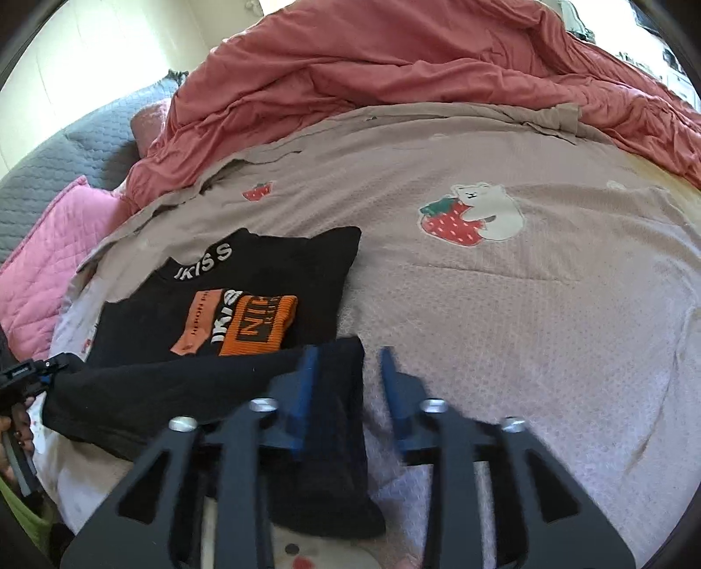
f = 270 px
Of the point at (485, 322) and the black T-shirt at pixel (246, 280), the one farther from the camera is the black T-shirt at pixel (246, 280).
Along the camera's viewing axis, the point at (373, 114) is 39.1 centimeters out.
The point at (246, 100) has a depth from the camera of 43.3 centimeters.
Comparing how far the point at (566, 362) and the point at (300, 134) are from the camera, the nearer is the point at (566, 362).
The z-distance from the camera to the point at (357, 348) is 15.2 centimeters.
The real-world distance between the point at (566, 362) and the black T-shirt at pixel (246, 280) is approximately 26.3 centimeters.
